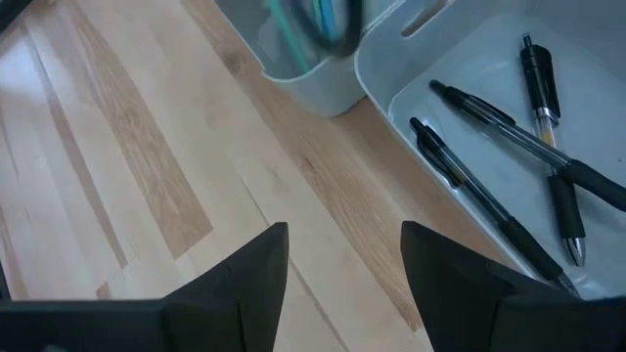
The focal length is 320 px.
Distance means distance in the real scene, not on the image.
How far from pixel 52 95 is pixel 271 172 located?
294mm

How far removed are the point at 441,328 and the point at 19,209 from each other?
43.6 centimetres

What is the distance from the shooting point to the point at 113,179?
12.05 inches

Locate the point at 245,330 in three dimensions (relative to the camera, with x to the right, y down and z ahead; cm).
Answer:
(-1.3, 3.0, 6.2)

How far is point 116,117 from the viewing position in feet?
1.05

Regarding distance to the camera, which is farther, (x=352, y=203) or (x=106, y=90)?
(x=106, y=90)

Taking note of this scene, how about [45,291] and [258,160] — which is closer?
[258,160]

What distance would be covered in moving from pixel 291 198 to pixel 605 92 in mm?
215

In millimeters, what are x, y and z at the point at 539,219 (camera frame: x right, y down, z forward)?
(138, 25, 193)

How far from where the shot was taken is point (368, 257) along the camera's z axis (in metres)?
0.22

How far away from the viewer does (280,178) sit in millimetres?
254

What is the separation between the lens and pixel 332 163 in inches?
9.59

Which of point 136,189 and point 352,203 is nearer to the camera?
point 352,203

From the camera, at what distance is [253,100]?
0.28 m

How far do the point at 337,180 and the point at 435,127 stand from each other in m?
0.08

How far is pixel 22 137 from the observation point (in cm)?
35.9

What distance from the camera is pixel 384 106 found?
231mm
